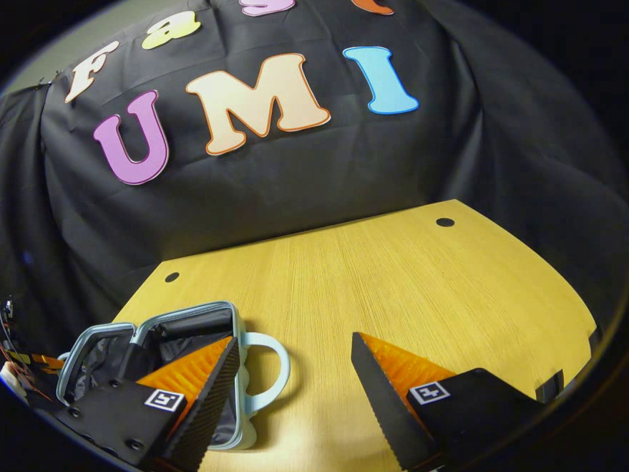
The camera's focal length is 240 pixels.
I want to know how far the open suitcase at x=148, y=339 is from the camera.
33.0 cm
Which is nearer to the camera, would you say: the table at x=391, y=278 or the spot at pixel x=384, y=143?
The table at x=391, y=278
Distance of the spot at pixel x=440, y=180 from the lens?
69.0 cm
